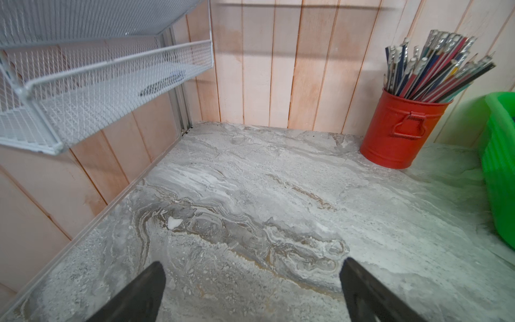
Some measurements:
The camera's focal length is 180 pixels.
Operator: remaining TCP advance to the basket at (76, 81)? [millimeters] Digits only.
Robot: 93
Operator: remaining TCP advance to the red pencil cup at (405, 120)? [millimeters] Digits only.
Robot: 220
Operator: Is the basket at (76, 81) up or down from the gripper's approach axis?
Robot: up
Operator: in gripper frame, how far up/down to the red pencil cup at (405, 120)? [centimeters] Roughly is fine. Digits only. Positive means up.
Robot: 2
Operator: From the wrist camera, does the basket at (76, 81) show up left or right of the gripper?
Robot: left
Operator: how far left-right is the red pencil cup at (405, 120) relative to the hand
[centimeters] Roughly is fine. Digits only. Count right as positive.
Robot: 24
